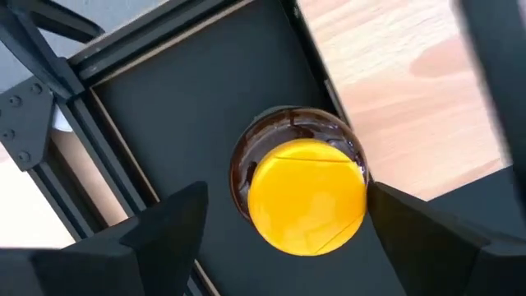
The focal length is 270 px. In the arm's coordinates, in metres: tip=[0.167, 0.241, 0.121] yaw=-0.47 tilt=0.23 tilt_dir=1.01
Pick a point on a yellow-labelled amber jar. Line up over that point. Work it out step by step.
Yellow-labelled amber jar: pixel (300, 173)
Where the gripper would land: (289, 196)
Gap right in the picture ≈ 0.004 m
Gap up in the picture ≈ 0.011 m
Picture right, in the arm's axes = (cos(yaw), sin(yaw)) = (cos(-0.47), sin(-0.47)) = (0.892, -0.453)
Picture up, in the arm's axes = (-sin(yaw), cos(yaw)) = (0.453, 0.892)
Move = gap right · picture right + gap up · picture up = 0.004 · (0.892, -0.453) + 0.011 · (0.453, 0.892) = (0.009, 0.008) m
Goal = tip + move = (0.167, 0.241) + (0.009, 0.008) = (0.176, 0.249) m
Distance to move = √(0.009² + 0.008²) = 0.012 m
Lined up before moving (within 0.02 m)? 0.012 < 0.02, so yes
